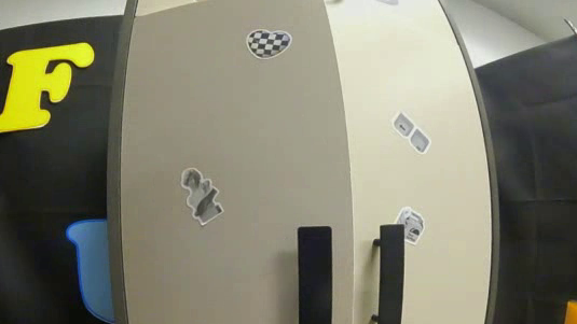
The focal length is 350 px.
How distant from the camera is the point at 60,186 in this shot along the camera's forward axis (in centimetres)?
76.1

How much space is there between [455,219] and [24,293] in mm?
952

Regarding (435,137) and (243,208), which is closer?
(243,208)

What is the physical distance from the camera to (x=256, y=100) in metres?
0.36

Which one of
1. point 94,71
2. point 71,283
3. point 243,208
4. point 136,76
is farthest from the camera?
point 94,71

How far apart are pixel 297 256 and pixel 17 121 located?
898 millimetres

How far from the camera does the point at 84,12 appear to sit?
915 millimetres

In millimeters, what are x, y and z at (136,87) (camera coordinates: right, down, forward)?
(-183, -114, 396)

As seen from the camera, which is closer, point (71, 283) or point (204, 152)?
point (204, 152)

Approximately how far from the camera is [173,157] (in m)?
0.36

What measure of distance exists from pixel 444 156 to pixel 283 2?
0.29 metres

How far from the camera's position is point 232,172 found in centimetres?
34.9

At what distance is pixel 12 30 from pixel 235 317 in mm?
1200

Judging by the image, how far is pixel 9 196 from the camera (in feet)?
2.23

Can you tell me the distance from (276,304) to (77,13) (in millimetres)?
1174

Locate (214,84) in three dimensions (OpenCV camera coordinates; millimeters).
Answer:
(-80, -102, 375)

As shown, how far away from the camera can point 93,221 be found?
781mm

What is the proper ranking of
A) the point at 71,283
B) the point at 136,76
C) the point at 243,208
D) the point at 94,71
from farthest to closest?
1. the point at 94,71
2. the point at 71,283
3. the point at 136,76
4. the point at 243,208

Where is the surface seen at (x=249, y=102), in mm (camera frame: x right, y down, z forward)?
(-39, -73, 362)

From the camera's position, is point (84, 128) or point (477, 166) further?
point (84, 128)

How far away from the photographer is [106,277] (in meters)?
0.76

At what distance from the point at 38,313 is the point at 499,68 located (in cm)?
174.1

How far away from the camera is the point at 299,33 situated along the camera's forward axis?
36.8 cm
